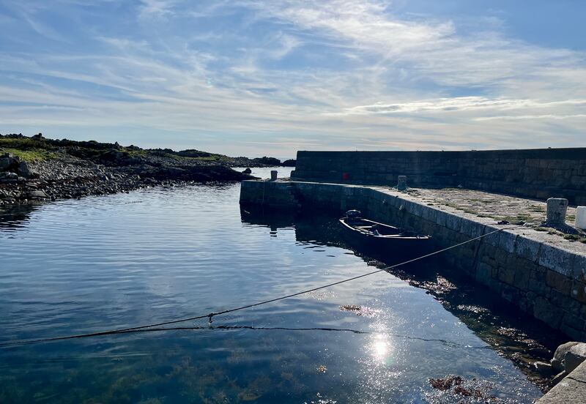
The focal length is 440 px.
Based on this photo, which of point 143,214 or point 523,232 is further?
point 143,214

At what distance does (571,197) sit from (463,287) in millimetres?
6349

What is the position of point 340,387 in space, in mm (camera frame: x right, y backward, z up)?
(638, -5812, -2468)

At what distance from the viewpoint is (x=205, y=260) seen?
12617 millimetres

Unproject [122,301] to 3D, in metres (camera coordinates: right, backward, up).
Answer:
(-3.43, -8.80, -2.01)

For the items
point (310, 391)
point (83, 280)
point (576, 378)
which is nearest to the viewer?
point (576, 378)

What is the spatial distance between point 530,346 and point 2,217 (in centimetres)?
1964

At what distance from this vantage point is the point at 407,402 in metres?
5.48

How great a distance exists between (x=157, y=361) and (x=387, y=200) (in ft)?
42.2

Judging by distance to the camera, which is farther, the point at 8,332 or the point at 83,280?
the point at 83,280

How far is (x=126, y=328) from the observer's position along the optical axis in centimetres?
755

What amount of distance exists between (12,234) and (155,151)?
57341 millimetres

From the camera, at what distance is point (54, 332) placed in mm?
7234

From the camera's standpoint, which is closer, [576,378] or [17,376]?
[576,378]

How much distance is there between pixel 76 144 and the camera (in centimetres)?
5400

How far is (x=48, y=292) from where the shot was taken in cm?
923

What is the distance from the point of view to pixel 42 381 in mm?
5758

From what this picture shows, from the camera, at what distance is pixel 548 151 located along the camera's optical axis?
50.4 feet

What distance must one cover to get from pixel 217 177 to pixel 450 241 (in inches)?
1511

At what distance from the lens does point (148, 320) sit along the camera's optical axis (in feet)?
25.9

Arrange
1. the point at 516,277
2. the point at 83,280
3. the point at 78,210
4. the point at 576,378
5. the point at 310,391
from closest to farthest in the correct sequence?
the point at 576,378 < the point at 310,391 < the point at 516,277 < the point at 83,280 < the point at 78,210

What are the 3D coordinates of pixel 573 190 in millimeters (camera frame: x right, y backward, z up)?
(8909, -13906, 361)

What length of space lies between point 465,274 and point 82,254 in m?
10.6
